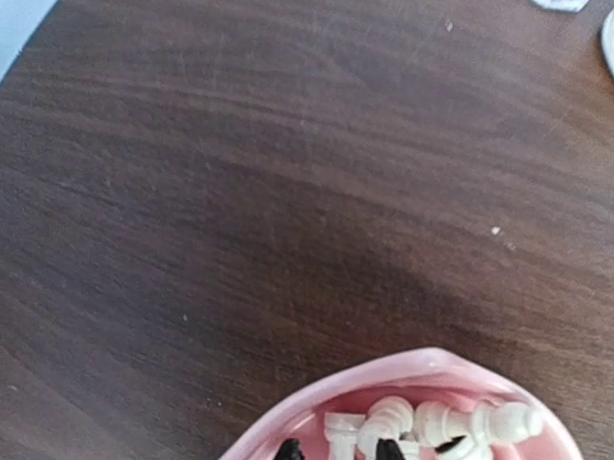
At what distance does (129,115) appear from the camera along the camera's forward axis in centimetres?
18.8

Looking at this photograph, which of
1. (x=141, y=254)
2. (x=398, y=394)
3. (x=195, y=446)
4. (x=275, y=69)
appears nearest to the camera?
(x=398, y=394)

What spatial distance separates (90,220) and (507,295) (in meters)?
0.179

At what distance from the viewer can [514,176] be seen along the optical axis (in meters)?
0.173

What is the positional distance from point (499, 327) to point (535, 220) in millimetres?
50

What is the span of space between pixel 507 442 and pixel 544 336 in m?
0.062

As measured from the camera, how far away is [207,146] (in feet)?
0.594

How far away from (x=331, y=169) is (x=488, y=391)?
10.5 centimetres

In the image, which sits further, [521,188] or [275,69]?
[275,69]

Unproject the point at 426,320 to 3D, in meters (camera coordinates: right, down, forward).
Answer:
(0.045, 0.034, 0.157)

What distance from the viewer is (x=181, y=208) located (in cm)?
17.3

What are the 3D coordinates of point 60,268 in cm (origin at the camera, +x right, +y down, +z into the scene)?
(-10.8, 1.7, 16.8)

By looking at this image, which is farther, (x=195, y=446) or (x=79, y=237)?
(x=79, y=237)

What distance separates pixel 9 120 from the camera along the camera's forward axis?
192 mm

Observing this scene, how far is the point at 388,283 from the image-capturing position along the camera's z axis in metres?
0.162

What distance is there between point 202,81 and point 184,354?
0.123 m

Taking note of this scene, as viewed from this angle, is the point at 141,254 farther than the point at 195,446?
Yes

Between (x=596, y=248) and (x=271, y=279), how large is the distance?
0.143 m

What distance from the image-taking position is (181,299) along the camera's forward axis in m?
0.163

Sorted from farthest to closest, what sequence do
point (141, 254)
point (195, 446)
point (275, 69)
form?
point (275, 69) > point (141, 254) > point (195, 446)

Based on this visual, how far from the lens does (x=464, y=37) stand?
19.5 centimetres

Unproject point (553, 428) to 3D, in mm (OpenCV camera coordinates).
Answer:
(76, 63, 109)

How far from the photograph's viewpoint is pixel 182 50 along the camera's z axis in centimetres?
19.8
